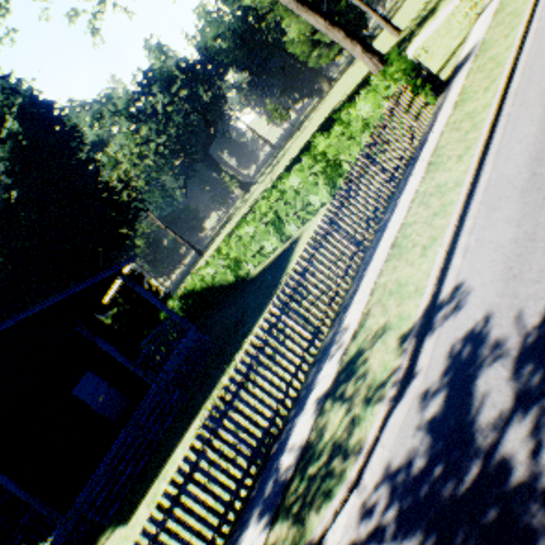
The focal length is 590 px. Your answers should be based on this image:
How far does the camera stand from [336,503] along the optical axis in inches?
291

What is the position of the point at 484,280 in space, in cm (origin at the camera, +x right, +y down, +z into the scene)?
(279, 6, 784)

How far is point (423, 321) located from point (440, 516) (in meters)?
3.19

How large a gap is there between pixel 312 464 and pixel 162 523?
257 centimetres

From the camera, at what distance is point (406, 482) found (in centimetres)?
656

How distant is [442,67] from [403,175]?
303 inches

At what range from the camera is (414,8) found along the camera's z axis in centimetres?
4908

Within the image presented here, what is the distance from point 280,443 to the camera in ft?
33.5

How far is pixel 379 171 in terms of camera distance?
48.0 ft

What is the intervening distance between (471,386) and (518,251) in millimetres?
2020

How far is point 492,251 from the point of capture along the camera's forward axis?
8173 mm

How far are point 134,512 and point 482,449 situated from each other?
1315 centimetres

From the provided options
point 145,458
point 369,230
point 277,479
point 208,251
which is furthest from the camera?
point 208,251

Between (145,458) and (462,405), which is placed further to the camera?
(145,458)

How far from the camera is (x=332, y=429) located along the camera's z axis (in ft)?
28.9

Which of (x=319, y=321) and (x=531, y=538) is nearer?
(x=531, y=538)

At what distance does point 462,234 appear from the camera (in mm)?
9422

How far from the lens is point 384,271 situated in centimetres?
1117

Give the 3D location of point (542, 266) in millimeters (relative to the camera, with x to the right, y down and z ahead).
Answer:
(3109, -117, 6850)

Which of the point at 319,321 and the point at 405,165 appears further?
the point at 405,165

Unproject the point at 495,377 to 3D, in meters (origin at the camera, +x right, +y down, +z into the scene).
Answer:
(2.32, 1.04, 6.32)

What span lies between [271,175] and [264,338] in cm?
5764

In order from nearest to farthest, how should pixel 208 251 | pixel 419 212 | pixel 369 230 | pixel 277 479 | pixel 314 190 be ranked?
pixel 277 479, pixel 419 212, pixel 369 230, pixel 314 190, pixel 208 251
